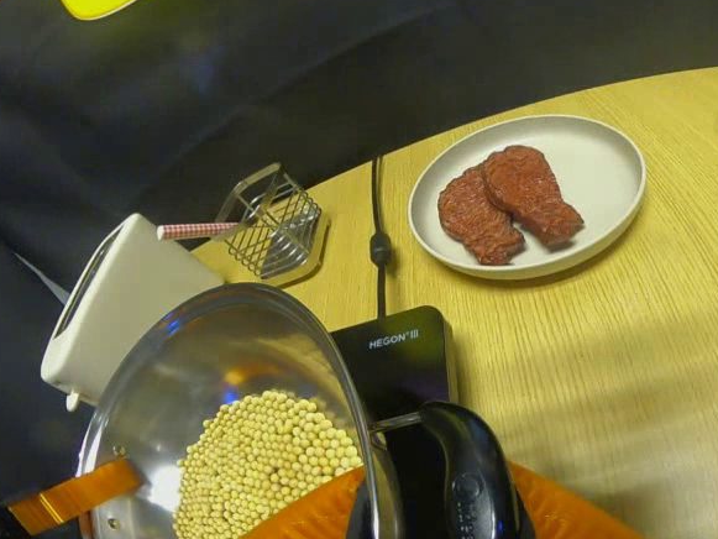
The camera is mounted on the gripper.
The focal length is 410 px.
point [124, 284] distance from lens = 36.5 centimeters
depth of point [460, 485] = 9.1 centimeters
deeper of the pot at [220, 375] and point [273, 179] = point [273, 179]
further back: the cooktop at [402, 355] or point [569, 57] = point [569, 57]
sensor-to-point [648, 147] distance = 28.0 centimeters
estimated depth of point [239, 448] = 21.8 centimeters
